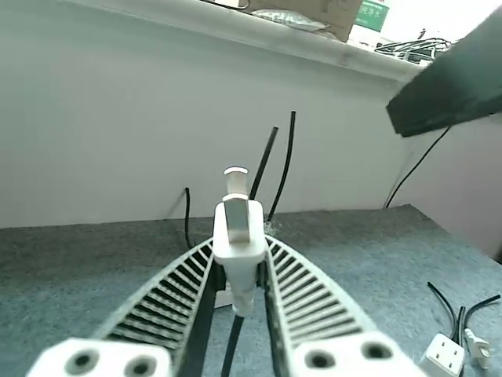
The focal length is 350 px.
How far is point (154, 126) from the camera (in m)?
0.411
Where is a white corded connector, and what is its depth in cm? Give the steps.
Position in the image: (239, 243)
Edges: (212, 241), (266, 241)
Size in the image = 266 - 212 = 54 px
Actual size ≈ 1.8 cm
Distance from the camera = focal length * actual size / size in the image = 350 * 1.8 / 54 = 11.7 cm
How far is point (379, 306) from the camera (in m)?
0.406
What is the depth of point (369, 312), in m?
0.393
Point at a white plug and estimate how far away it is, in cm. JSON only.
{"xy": [443, 359], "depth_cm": 32.2}
